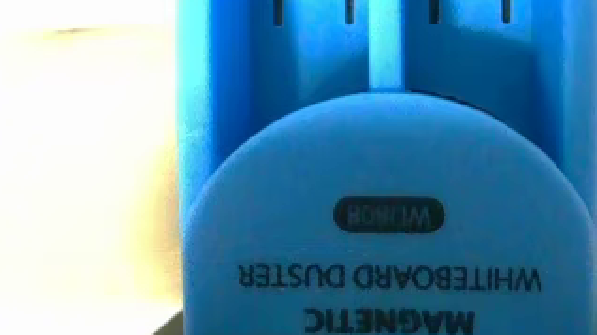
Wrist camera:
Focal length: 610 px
<question>Compare the depth of the spot at pixel column 569, row 215 and the spot at pixel column 251, row 8; which is closer to the camera?</question>
<answer>the spot at pixel column 569, row 215</answer>
<question>Distance, the spot at pixel column 366, row 262 to the spot at pixel column 420, row 160? A rough figure will do.</question>
<answer>roughly 13 mm</answer>
<question>Can you tell how far the spot at pixel column 266, row 63 is from the camera? A rough figure will do.</question>
<answer>roughly 91 mm</answer>
<question>Estimate how far the spot at pixel column 266, row 63 lies from the spot at pixel column 569, row 215 in the physical scene. A rough figure will do.</question>
<answer>roughly 48 mm</answer>
<question>Quick one: depth of the spot at pixel column 494, row 53? A rough figure will do.</question>
<answer>roughly 84 mm</answer>
